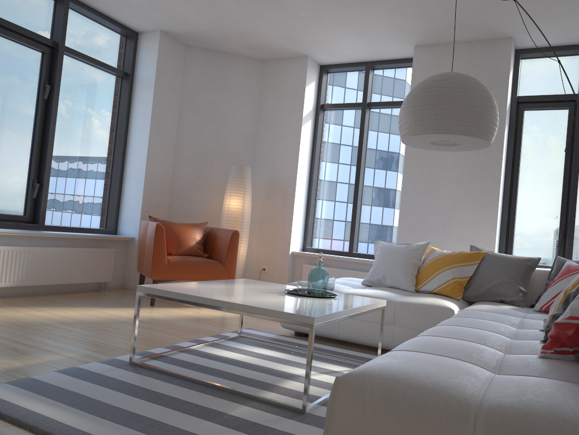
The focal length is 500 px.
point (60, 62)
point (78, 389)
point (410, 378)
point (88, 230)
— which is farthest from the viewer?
point (88, 230)

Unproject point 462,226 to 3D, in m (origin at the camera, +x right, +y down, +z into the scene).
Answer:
(1.78, 0.10, 5.16)

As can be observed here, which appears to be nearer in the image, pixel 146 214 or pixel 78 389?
pixel 78 389

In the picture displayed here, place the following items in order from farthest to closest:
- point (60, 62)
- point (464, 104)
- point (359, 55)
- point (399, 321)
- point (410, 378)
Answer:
point (359, 55)
point (60, 62)
point (399, 321)
point (464, 104)
point (410, 378)

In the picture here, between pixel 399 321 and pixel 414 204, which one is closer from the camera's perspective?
pixel 399 321

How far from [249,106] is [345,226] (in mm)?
1946

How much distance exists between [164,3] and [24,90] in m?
1.62

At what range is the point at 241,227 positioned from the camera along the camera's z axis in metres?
5.83

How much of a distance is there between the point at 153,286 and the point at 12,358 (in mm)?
824

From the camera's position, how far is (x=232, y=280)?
11.6 feet

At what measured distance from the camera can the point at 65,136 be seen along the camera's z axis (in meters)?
5.31

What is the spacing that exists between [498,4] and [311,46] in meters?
2.13

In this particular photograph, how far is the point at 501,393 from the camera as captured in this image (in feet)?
4.57

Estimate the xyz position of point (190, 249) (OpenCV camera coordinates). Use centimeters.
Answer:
(-102, 33, 517)

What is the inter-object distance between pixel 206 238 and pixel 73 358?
2880 millimetres

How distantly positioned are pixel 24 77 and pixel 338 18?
10.3 feet

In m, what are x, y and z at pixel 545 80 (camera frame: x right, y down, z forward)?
(2.71, -1.45, 5.32)

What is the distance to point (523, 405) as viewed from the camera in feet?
4.30

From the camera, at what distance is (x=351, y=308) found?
8.78 feet

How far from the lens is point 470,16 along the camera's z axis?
15.5 ft

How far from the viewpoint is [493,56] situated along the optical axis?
514 cm

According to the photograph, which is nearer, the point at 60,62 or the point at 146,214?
the point at 60,62

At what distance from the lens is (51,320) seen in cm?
373
